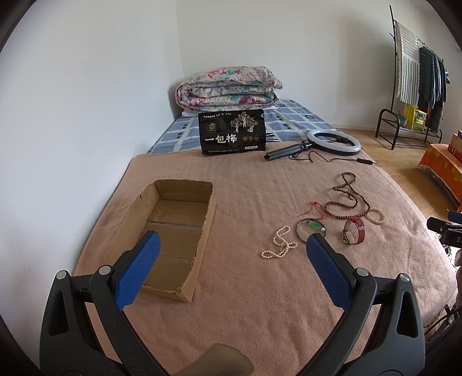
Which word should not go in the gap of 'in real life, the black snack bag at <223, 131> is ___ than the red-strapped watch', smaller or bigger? smaller
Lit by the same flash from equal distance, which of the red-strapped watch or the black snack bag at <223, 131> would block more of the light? the black snack bag
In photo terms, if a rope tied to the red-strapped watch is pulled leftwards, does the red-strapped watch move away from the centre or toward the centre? toward the centre
